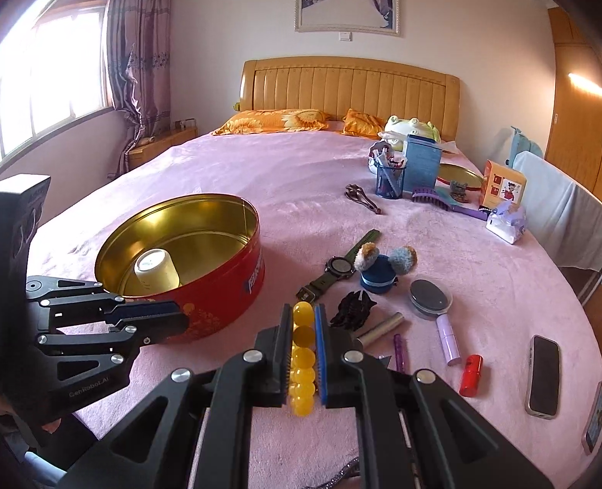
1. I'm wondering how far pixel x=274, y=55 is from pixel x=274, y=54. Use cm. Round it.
1 centimetre.
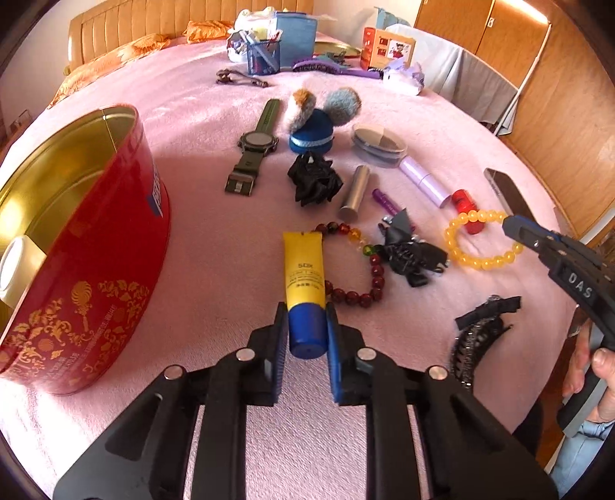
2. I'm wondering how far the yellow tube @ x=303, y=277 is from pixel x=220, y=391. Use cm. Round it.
8 centimetres.
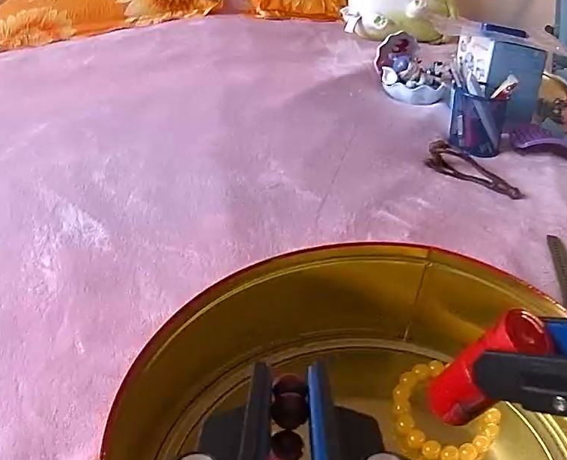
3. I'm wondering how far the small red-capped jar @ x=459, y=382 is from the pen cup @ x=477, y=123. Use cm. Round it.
56 centimetres.
